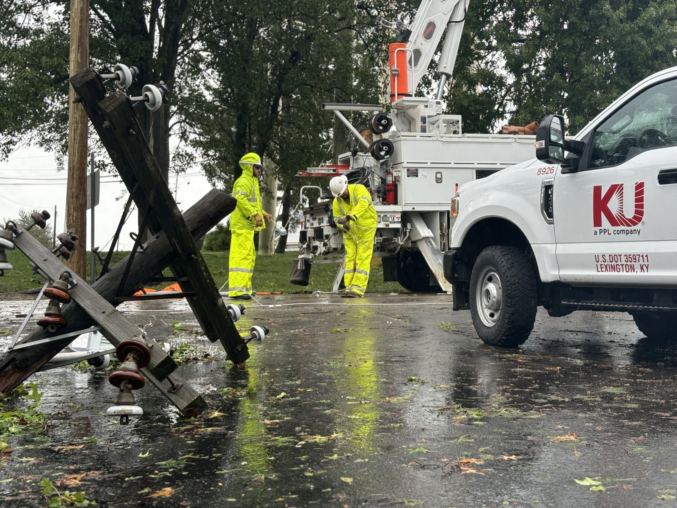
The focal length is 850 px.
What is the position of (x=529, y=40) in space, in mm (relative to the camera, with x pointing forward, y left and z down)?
(24328, -5445, -6098)

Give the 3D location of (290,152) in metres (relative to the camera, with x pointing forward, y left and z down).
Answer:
(25.53, 1.44, -3.04)

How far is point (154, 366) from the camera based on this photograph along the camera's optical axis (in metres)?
3.97

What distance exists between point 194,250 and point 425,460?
6.24 ft

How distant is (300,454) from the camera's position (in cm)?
373

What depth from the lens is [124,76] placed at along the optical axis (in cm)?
423

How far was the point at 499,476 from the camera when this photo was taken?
338 centimetres

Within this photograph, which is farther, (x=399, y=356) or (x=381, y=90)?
(x=381, y=90)

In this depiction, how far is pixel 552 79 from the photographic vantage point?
2350 cm

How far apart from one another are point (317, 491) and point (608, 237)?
389 cm

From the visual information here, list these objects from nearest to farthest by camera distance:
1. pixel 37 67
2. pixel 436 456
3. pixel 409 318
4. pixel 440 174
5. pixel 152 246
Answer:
pixel 436 456, pixel 152 246, pixel 409 318, pixel 440 174, pixel 37 67

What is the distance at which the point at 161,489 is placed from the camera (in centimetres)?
323

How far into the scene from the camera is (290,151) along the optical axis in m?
25.5

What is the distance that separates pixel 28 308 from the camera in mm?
11867

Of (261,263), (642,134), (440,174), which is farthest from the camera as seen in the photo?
(261,263)

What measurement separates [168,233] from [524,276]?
350cm

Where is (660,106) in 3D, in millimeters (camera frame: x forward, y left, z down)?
(6059, -2292, -1046)

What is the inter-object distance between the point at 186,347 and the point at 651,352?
3.88 meters

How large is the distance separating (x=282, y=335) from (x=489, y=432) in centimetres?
432

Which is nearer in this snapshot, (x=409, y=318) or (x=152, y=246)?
(x=152, y=246)

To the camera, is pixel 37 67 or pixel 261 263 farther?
pixel 261 263

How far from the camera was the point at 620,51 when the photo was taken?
2330 centimetres

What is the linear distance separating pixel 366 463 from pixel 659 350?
4.53 meters
